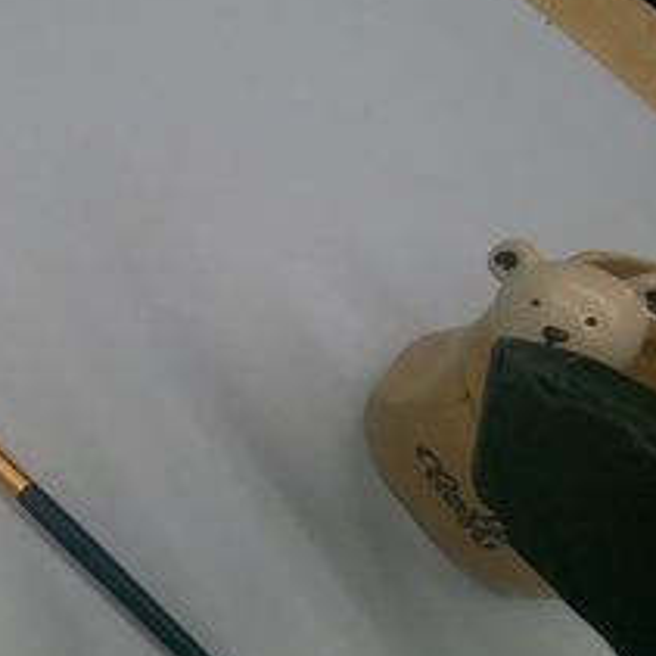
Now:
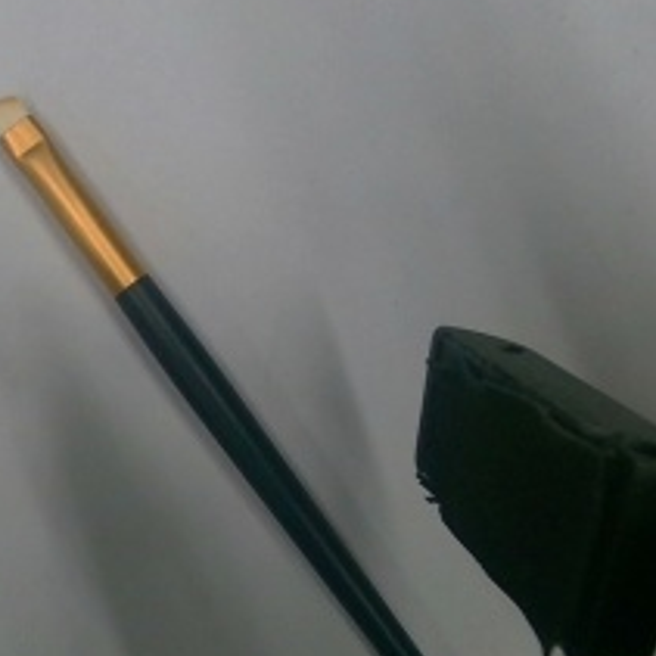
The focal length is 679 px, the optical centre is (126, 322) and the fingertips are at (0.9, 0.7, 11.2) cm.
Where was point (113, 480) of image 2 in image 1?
[28, 615]
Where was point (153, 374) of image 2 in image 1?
[44, 543]
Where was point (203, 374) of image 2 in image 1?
[74, 532]
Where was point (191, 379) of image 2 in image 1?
[70, 538]
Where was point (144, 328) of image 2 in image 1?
[35, 510]
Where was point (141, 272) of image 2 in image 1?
[29, 480]
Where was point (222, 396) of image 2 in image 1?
[88, 543]
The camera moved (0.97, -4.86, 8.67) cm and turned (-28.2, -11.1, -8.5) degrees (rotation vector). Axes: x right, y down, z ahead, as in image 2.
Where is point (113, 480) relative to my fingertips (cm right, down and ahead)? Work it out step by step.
In image 1: (28, 615)
Lens distortion: small
Corrected for the turn = (28, 615) rotated by (28.2, 11.1, 8.5) degrees = (150, 257)
Parallax in y = 257 - 480 = -223 px
Pixels from centre = 257 - 322 = -65 px
Depth = (focal length × move down - pixels from centre × move ahead) / parallax = (679 × (-4.86) - (-65) × 8.67) / (-223) = (-3299.94 - (-563.55)) / (-223) = -2736.39 / (-223) = 12.3 cm
Right of the camera = (x - centre x) × depth / focal length = (113 - 126) × 12.3 / 679 = -0.2 cm
Down from the camera = (y - centre y) × depth / focal length = (480 - 322) × 12.3 / 679 = 2.9 cm
From the fingertips = (right, down, depth) - fingertips = (-0.2, 2.9, 12.3) - (0.9, 0.7, 11.2) = (-1.1, 2.2, 1.1) cm
If I closed now, would that point be between the fingertips? no
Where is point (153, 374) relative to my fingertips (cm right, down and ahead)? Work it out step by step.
In image 1: (44, 543)
Lens distortion: small
Corrected for the turn = (44, 543) rotated by (28.2, 11.1, 8.5) degrees = (173, 196)
Parallax in y = 196 - 374 = -178 px
Pixels from centre = 196 - 322 = -126 px
Depth = (focal length × move down - pixels from centre × move ahead) / parallax = (679 × (-4.86) - (-126) × 8.67) / (-178) = (-3299.94 - (-1092.42)) / (-178) = -2207.52 / (-178) = 12.4 cm
Right of the camera = (x - centre x) × depth / focal length = (153 - 126) × 12.4 / 679 = 0.5 cm
Down from the camera = (y - centre y) × depth / focal length = (374 - 322) × 12.4 / 679 = 0.9 cm
From the fingertips = (right, down, depth) - fingertips = (0.5, 0.9, 12.4) - (0.9, 0.7, 11.2) = (-0.4, 0.2, 1.2) cm
If I closed now, would that point be between the fingertips? maybe
